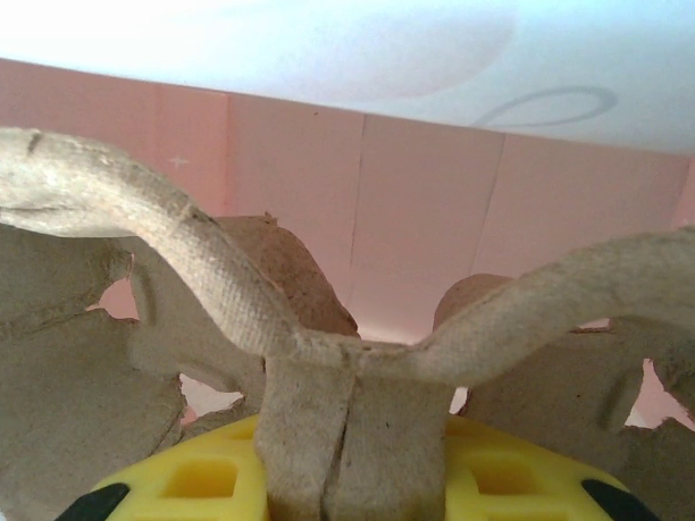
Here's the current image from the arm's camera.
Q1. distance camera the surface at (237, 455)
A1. Approximately 70 mm.

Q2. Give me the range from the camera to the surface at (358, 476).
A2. Maybe 61 mm.

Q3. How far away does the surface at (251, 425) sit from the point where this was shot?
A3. I'd say 81 mm.

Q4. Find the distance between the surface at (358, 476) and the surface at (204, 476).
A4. ~27 mm

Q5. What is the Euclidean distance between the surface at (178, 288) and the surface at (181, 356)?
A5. They're about 20 mm apart.

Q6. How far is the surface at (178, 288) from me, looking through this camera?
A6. 114 mm from the camera.

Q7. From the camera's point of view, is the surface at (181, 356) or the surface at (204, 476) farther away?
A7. The surface at (181, 356) sits farther back.

